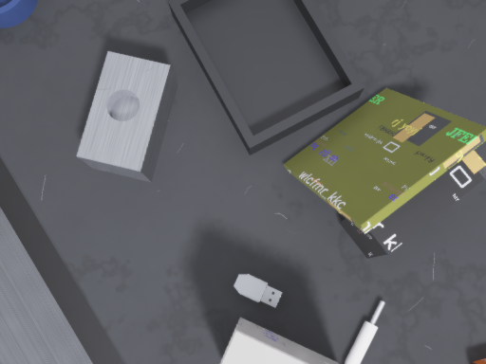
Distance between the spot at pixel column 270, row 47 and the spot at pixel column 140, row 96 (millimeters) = 109 mm
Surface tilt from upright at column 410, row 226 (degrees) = 90 degrees
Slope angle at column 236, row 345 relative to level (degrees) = 1 degree
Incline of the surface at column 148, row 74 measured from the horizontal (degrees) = 0 degrees
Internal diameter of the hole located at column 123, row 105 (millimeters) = 23 mm
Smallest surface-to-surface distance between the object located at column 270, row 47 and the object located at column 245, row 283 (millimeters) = 87 mm
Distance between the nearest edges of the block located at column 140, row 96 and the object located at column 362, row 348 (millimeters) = 182 mm
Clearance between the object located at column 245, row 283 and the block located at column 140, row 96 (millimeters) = 94 mm
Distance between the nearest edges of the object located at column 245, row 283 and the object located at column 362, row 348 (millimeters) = 59 mm
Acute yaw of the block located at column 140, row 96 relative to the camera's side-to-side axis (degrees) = 76 degrees
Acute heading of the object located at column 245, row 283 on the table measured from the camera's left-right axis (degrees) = 25 degrees
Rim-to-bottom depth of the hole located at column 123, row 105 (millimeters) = 14 mm
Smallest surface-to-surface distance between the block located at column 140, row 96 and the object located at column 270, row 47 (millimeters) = 22 mm
